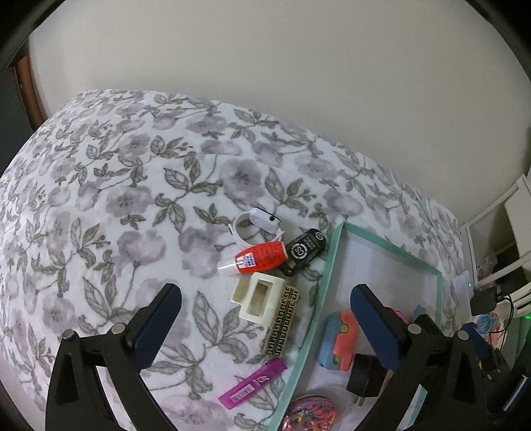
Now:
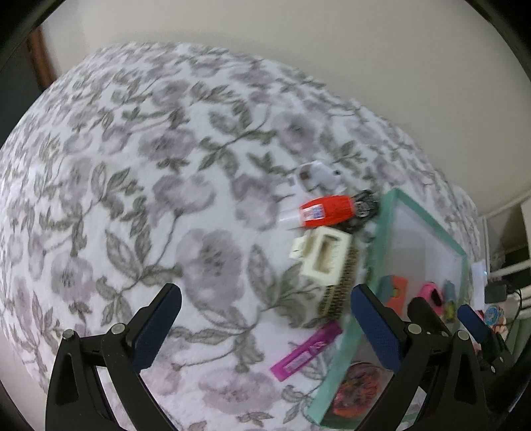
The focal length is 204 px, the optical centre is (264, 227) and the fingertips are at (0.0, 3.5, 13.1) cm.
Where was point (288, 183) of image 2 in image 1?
[229, 232]
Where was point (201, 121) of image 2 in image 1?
[157, 177]
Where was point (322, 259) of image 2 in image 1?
[262, 301]
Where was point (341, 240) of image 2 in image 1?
[274, 284]
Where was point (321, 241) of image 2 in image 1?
[255, 286]
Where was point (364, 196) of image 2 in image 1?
[305, 237]
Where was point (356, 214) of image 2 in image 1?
[294, 256]
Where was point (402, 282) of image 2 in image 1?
[351, 318]
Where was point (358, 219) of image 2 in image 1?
[297, 261]
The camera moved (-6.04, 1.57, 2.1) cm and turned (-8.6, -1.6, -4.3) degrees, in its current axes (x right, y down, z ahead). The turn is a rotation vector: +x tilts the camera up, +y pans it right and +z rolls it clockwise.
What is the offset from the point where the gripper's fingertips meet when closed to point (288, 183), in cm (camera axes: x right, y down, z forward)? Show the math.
Match in image 1: (229, 232)
Lens distortion: small
Corrected for the turn = (229, 232) rotated by (8.6, 1.6, 4.3) degrees = (235, 199)
Shift in x = 235 - 288 = -53 px
Pixels from centre = 235 - 264 = -29 px
Depth = (focal length · move right - pixels from centre · move ahead) / shift = (204 · (-6.04) - (-29) · 2.1) / (-53) = (-1232.16 - (-60.9)) / (-53) = -1171.26 / (-53) = 22.1 cm
Right of the camera ≈ 2.7 cm
Down from the camera ≈ -4.9 cm
Offset = (right, down, depth) - fingertips = (2.7, -4.9, 22.1) - (0.0, 3.5, 13.1) = (2.7, -8.4, 9.0) cm
If I closed now, would that point be between the fingertips? no
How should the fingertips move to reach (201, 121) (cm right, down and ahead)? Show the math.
Match in image 1: (157, 177)
Lens distortion: too large to triangulate
Depth ≈ 23.0 cm
Right of the camera ≈ -8.1 cm
Down from the camera ≈ -13.7 cm
Offset = (right, down, depth) - fingertips = (-8.1, -13.7, 23.0) - (0.0, 3.5, 13.1) = (-8.1, -17.2, 9.9) cm
If I closed now, would that point be between the fingertips? no
